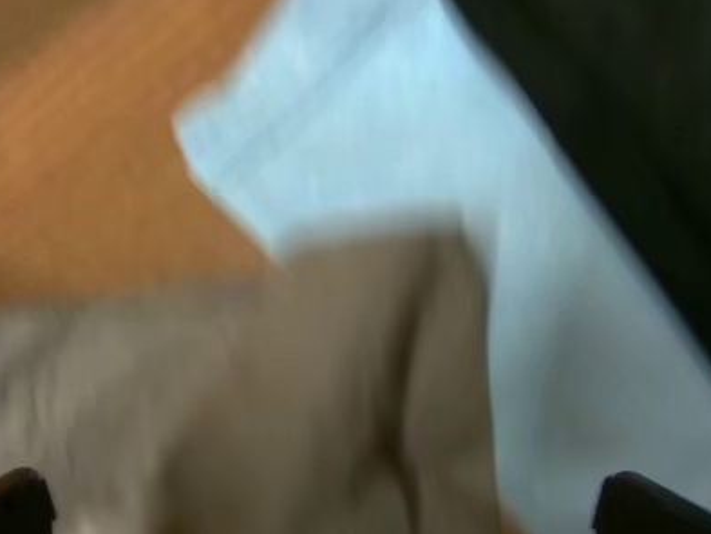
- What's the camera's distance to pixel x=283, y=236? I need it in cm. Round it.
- 18 cm
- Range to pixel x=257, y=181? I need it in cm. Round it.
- 18 cm
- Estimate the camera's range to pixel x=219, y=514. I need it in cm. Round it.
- 18 cm
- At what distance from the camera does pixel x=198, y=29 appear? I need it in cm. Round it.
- 20 cm
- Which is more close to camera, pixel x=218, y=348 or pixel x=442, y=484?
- pixel x=442, y=484
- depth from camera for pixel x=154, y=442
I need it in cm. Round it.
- 18 cm
